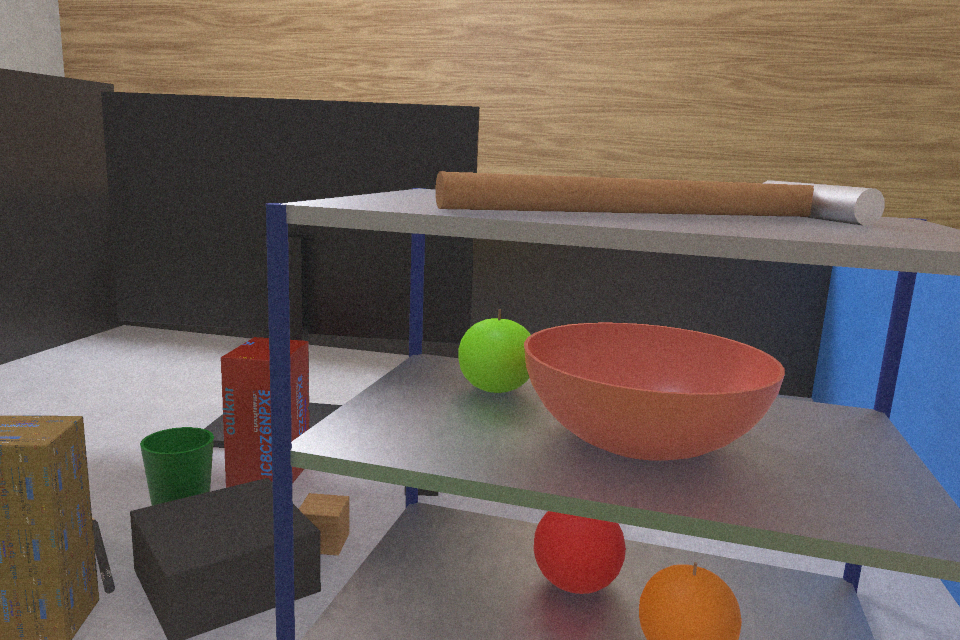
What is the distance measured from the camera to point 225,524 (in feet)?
2.114

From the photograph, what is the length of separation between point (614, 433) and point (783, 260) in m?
0.159

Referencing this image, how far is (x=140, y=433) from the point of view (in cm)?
98.7

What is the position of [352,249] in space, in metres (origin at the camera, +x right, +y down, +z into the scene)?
(-0.170, -0.094, 0.954)

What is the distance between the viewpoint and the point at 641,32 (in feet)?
8.766

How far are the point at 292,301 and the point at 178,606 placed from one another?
454 mm

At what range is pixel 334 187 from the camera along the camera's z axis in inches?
36.92

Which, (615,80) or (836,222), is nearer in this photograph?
(836,222)

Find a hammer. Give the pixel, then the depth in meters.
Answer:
(657, 196), 0.510 meters

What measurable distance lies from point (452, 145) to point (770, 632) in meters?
0.640

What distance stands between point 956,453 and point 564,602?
1.391 ft

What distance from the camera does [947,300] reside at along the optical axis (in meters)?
0.765

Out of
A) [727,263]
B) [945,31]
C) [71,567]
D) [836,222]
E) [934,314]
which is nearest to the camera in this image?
[836,222]

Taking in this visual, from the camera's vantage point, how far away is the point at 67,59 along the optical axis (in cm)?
331.7

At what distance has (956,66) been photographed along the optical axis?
244.3 centimetres

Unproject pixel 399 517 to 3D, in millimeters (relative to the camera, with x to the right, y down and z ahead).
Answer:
(-87, 213, 770)

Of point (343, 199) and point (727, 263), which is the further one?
point (727, 263)

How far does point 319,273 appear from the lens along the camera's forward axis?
966mm
